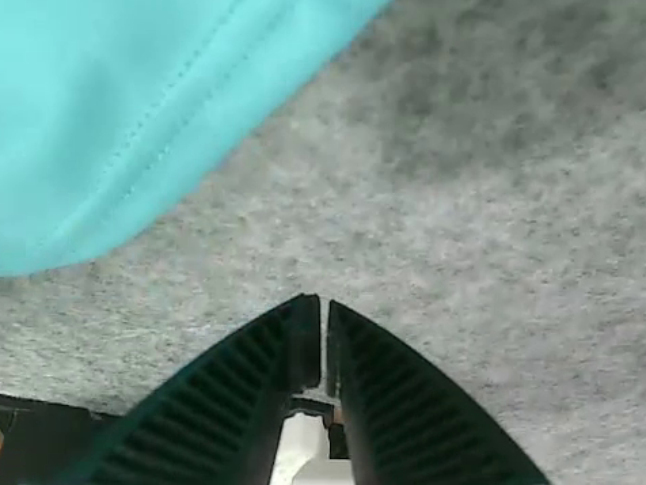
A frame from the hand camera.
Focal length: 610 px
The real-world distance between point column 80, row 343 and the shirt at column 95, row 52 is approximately twelve centimetres.
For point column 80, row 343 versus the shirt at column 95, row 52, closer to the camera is the shirt at column 95, row 52.
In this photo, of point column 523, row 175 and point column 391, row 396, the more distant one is point column 523, row 175.
